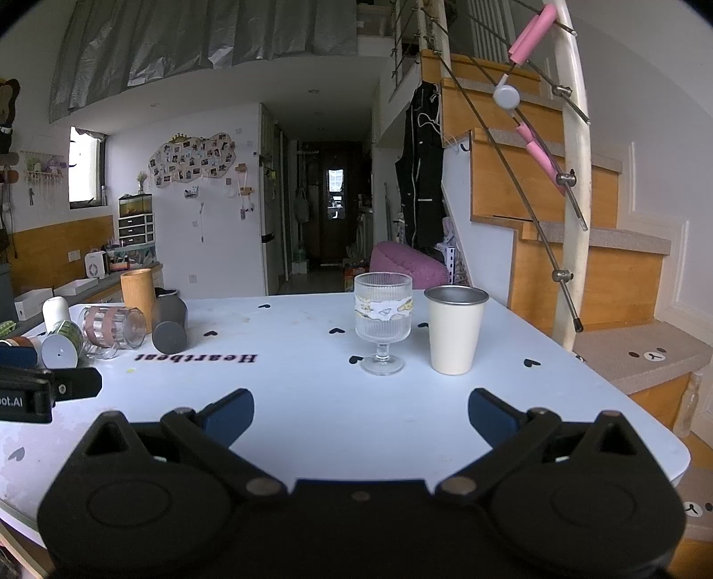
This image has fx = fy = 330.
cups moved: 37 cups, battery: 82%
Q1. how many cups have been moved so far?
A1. 37 cups

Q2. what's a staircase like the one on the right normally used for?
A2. Walking up and down between floors.

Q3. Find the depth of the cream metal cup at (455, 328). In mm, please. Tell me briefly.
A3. It's roughly 380 millimeters from the lens.

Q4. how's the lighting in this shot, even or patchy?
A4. Fairly soft daylight over the table, with the hallway at the back much darker.

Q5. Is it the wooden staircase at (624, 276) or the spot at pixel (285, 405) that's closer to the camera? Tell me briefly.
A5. That would be the spot at pixel (285, 405).

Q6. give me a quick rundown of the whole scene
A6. A gripper is reaching over a white table with small dark heart prints, in a home with a staircase on the right. A stemmed glass and a cream cup stand on the table, and more cups and containers are grouped at the left, some on their sides. Behind are a white wall with a photo display and a dark hallway.

